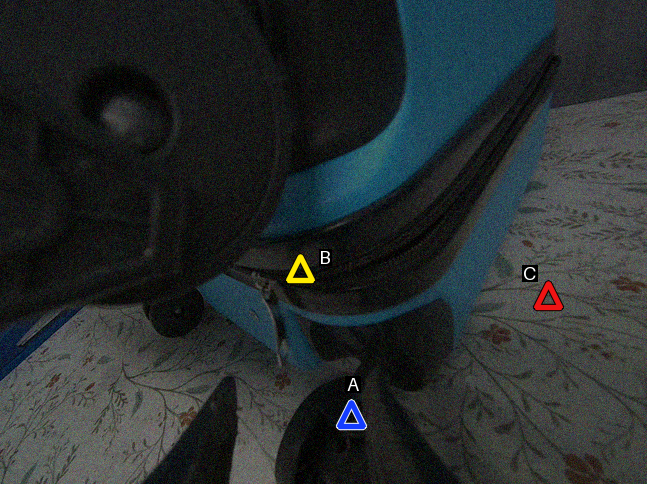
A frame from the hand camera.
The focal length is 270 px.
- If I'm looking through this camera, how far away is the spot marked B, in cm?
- Roughly 10.2 cm from the viewpoint.
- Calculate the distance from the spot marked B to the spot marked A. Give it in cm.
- Around 7.4 cm.
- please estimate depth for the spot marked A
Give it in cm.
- It's 12.9 cm away.
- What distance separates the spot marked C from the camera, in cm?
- Somewhere near 21.2 cm.
